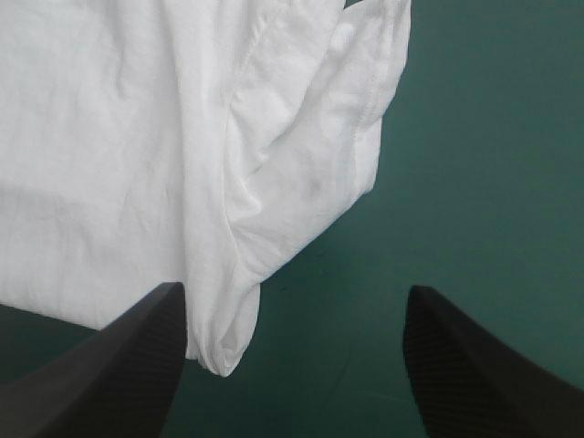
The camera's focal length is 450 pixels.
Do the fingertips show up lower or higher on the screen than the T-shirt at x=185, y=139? Lower.
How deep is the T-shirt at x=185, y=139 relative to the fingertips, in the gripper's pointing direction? Approx. 16.0 centimetres.
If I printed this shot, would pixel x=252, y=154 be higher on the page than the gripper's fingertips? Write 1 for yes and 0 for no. 1.
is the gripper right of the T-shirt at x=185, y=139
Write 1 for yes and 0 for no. 1
